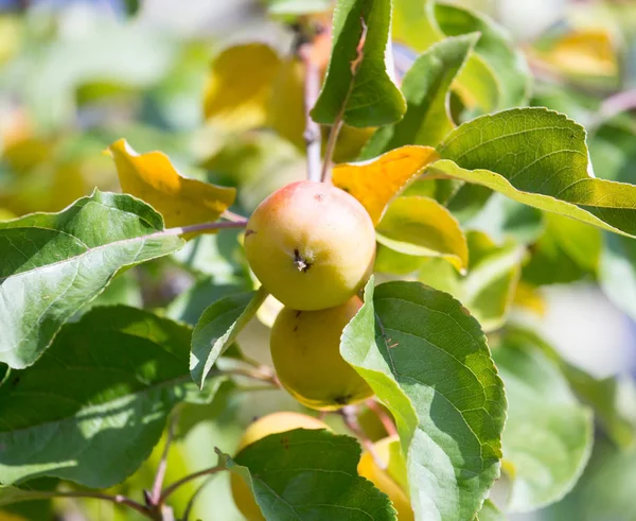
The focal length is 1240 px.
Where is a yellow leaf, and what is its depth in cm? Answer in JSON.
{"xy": [169, 187], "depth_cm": 32.7}
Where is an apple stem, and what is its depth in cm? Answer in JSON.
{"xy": [307, 108], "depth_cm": 38.6}
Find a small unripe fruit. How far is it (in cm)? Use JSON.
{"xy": [311, 245], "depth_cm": 29.2}
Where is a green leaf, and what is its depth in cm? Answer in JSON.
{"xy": [540, 427], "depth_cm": 40.1}
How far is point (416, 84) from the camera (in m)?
0.348
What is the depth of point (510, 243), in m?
0.409
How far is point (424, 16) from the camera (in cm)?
39.4
